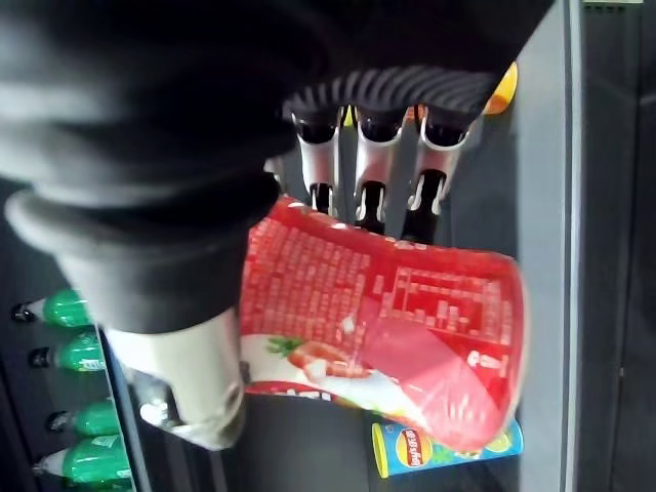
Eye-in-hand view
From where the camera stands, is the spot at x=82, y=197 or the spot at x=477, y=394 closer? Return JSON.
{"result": "spot at x=82, y=197"}
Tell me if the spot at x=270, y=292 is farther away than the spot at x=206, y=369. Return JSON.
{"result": true}
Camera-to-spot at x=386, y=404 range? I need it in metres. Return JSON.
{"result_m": 0.091}
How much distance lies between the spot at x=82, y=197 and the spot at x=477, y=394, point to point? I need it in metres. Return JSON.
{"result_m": 0.100}
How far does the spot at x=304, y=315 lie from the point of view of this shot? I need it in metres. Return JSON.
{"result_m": 0.093}
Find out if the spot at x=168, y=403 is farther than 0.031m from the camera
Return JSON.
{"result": true}
